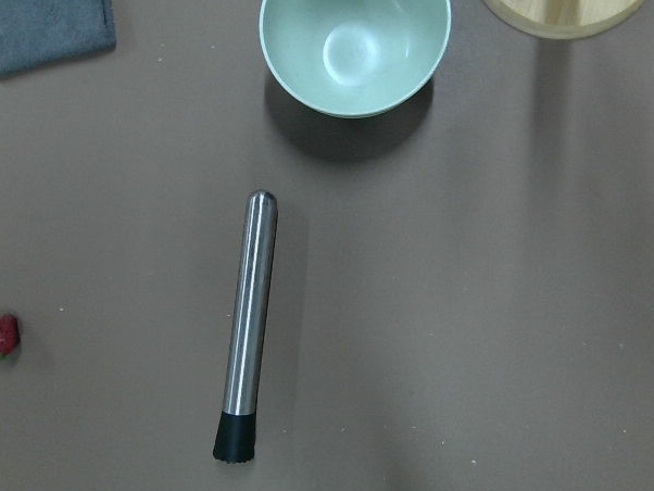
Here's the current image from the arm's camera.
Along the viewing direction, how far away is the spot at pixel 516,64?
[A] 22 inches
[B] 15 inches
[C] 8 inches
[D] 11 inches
B
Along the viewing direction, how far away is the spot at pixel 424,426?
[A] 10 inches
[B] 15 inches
B
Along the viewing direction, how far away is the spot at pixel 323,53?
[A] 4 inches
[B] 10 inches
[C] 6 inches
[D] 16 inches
D
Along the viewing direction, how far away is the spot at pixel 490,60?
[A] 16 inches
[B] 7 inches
A
